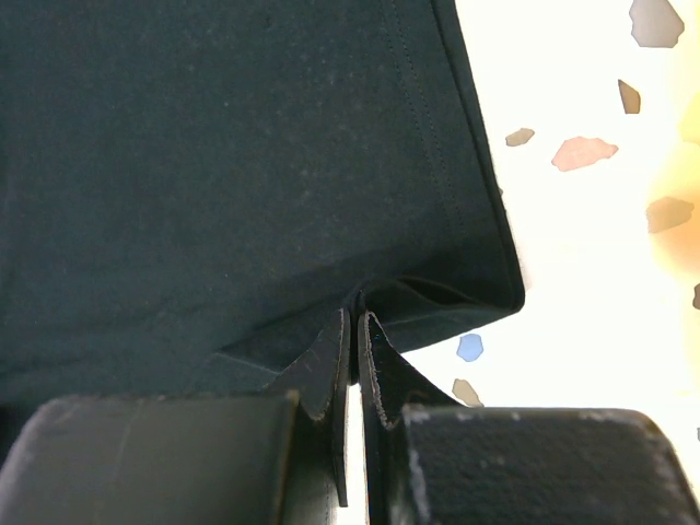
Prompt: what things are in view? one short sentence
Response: A dark cloth, a two-fingered gripper and a white speckled surface are in view.

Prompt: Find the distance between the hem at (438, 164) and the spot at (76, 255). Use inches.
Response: Around 9.7 in.

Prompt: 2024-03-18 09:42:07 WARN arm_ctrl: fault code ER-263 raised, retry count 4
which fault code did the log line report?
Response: ER-263

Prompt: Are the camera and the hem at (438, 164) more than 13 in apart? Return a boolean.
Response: False

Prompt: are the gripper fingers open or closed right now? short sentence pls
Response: The gripper fingers are closed, pinching the fabric.

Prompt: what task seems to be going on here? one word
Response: Folding

